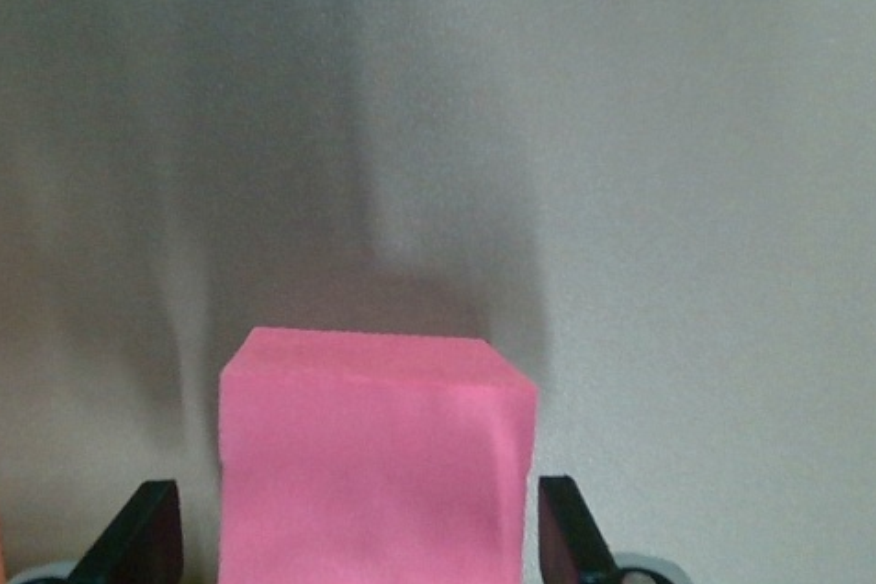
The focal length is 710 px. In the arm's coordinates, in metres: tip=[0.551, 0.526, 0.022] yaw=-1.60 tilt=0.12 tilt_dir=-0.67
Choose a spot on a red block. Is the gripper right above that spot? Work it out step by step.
Red block: at (371, 500)
Where the gripper would land: (359, 494)
Offset right in the image ≈ 0.002 m
Offset up in the image ≈ 0.013 m
Image right, in the arm's axes = (cos(yaw), sin(yaw)) = (cos(-1.60), sin(-1.60)) = (-0.029, -1.000)
Image up, in the arm's axes = (-sin(yaw), cos(yaw)) = (1.000, -0.029)
Move = offset right · image right + offset up · image up = 0.002 · (-0.029, -1.000) + 0.013 · (1.000, -0.029) = (0.013, -0.002) m
Goal = tip + move = (0.551, 0.526) + (0.013, -0.002) = (0.564, 0.524) m
Distance to move = √(0.013² + (-0.002)²) = 0.013 m
Lined up (within 0.02 m)? 0.013 < 0.02, so yes
